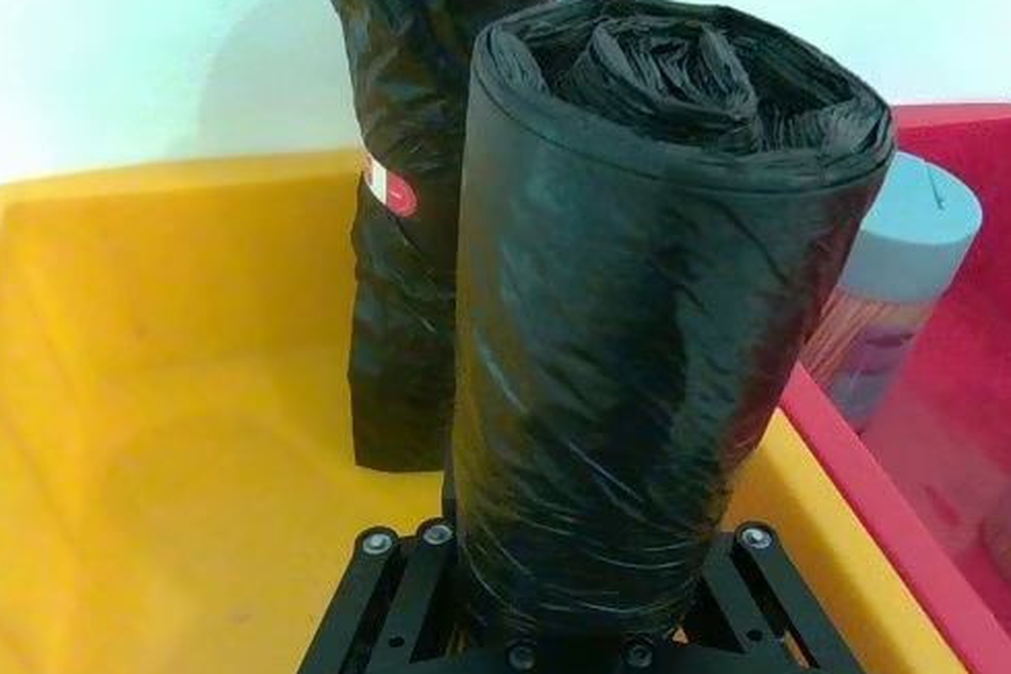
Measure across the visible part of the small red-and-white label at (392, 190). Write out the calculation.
True size: about 1.7 cm
Opposite edges: (366, 164), (414, 212)
Apparent size = sqrt((414 - 366)^2 + (212 - 164)^2) = 68 px
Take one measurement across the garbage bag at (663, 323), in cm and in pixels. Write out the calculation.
True size: about 4.0 cm
Opposite edges: (459, 306), (806, 335)
Apparent size = sqrt((806 - 459)^2 + (335 - 306)^2) = 348 px
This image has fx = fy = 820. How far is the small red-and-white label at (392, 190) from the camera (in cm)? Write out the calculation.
Distance = focal length * true size / apparent size = 820 * 1.7 / 68 = 20.5 cm
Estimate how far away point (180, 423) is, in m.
0.26
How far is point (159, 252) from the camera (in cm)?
24.6
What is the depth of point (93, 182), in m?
0.23
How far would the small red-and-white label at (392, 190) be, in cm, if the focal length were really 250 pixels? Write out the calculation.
Distance = focal length * true size / apparent size = 250 * 1.7 / 68 = 6.2 cm
